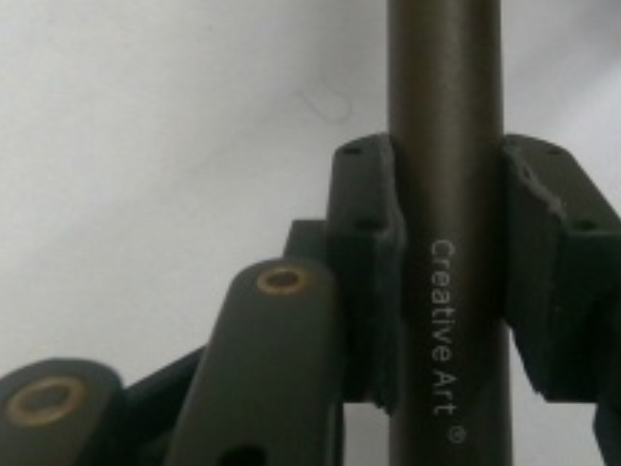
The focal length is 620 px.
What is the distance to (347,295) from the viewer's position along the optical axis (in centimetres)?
8.3

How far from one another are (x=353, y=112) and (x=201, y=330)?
6.5cm

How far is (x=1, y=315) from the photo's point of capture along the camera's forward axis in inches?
5.80

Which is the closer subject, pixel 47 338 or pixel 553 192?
pixel 553 192

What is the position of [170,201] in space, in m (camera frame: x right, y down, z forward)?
(-0.032, -0.007, 0.153)

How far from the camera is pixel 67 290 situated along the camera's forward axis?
0.487 ft

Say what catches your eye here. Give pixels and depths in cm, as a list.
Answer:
- round handle [450,192]: 9.5 cm

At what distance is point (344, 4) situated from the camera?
0.166m

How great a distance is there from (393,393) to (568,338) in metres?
0.026

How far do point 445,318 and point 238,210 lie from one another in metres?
0.073

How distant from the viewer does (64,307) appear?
0.148m

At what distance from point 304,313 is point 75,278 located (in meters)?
0.091

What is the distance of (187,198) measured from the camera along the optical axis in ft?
0.503

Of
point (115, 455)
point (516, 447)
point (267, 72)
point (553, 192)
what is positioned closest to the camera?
point (115, 455)

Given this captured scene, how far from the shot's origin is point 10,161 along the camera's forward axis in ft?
0.511

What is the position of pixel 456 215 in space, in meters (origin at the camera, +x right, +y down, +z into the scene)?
(0.023, -0.003, 0.095)

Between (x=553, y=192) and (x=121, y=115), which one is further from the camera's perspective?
(x=121, y=115)

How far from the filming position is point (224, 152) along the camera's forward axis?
0.512ft
